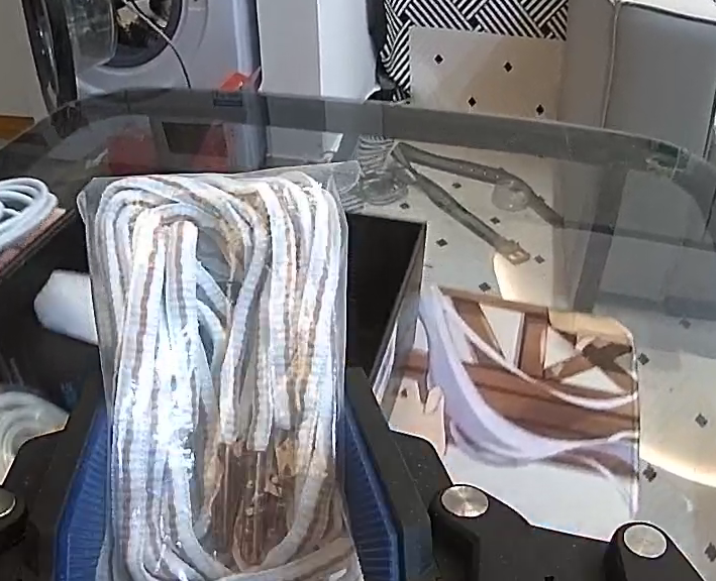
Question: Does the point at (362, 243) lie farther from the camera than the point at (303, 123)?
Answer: No

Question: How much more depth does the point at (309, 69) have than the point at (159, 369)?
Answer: 107.7 centimetres

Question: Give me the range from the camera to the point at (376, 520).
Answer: 8.4 centimetres

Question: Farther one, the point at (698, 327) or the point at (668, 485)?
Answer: The point at (698, 327)

